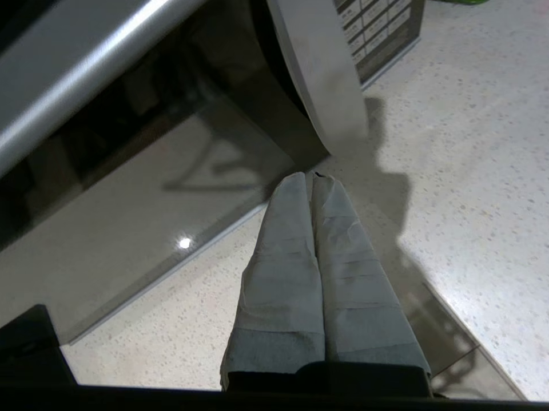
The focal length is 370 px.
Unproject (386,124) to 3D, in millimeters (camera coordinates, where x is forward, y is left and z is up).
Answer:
(375, -114, 82)

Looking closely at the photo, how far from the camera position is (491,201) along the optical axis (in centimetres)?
34.0

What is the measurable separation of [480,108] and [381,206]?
13.3 cm

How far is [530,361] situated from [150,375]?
1.238 ft

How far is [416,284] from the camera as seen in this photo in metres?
0.35

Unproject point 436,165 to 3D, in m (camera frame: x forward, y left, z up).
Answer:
(0.357, -0.158, 0.039)

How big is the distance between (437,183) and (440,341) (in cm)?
14.9

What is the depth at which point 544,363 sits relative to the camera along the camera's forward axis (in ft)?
1.03

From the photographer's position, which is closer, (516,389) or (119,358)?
(516,389)

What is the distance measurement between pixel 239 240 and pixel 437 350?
8.68 inches

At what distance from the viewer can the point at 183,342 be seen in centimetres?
40.2

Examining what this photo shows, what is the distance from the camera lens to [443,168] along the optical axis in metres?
0.35

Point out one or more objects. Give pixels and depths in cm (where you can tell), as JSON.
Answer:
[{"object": "button panel", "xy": [376, 32]}, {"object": "bench", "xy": [506, 171], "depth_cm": 33.9}, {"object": "handle", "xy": [317, 68]}]

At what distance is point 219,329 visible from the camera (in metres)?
0.39

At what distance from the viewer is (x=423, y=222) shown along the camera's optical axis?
35.4 centimetres

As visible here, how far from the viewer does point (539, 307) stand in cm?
31.9
